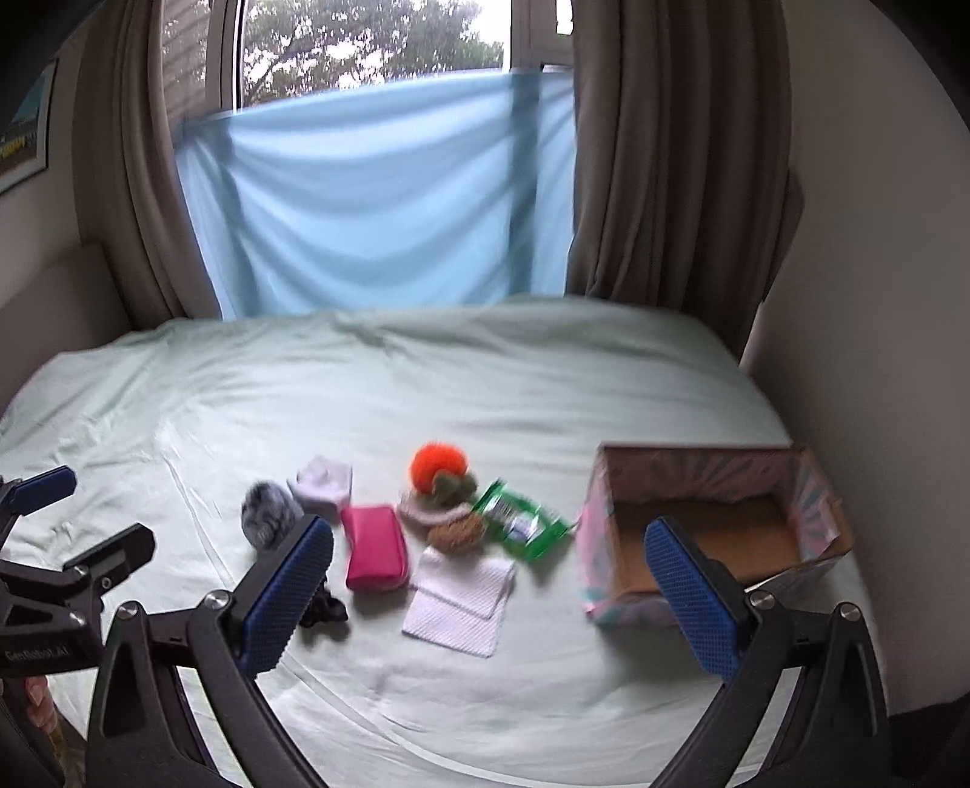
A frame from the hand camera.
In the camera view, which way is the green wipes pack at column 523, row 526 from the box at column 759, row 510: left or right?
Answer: left
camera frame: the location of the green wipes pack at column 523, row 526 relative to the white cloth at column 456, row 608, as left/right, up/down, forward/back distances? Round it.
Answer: right: 3 in, up: 3 in, forward: 2 in
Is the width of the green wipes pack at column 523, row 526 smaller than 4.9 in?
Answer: yes
